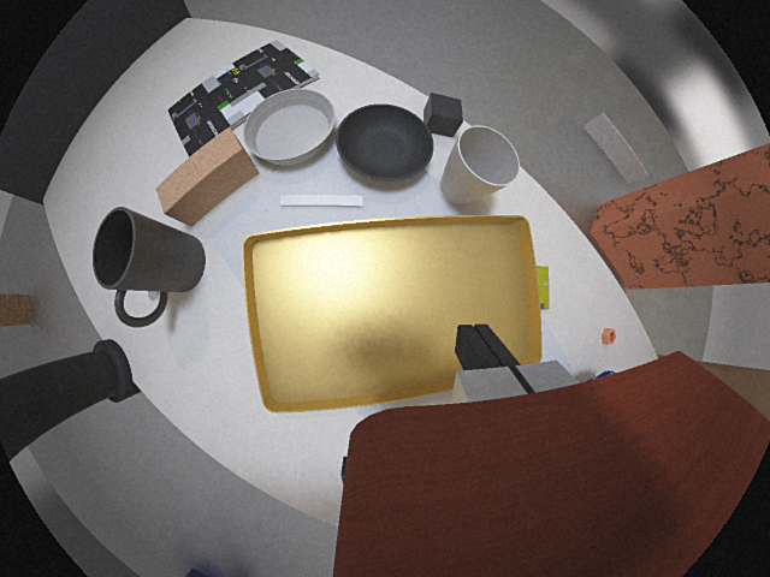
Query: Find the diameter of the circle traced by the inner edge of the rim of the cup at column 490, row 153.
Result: 6.2 centimeters
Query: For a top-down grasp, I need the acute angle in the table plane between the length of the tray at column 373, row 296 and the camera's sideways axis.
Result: 6°
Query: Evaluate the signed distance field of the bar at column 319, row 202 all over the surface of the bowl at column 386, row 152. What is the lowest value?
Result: 2.1 centimeters
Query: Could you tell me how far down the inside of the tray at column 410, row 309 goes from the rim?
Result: 2.4 centimeters
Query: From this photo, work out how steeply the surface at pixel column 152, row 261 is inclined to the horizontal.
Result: 90°
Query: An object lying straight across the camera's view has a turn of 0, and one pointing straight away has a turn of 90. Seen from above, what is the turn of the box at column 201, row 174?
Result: 36°
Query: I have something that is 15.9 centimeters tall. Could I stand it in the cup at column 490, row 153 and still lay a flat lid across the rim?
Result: No
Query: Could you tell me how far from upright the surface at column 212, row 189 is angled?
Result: 0°
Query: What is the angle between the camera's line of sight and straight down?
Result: 8°
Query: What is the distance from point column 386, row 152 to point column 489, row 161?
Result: 11.4 centimeters
